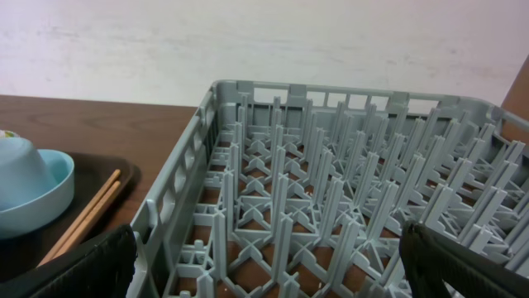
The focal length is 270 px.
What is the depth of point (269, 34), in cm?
52.9
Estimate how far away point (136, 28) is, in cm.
52.7
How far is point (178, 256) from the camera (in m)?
0.260
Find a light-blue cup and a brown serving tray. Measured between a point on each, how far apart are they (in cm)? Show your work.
Light-blue cup: pixel (28, 181), depth ≈ 27.1 cm
Brown serving tray: pixel (25, 249), depth ≈ 27.1 cm
Gap across the image ≈ 6.9 cm
Depth gap = 27.1 - 27.1 = 0.0 cm
Straight-line distance = sqrt(gap across the image^2 + depth gap^2) = sqrt(6.9^2 + 0.0^2) = 6.9 cm
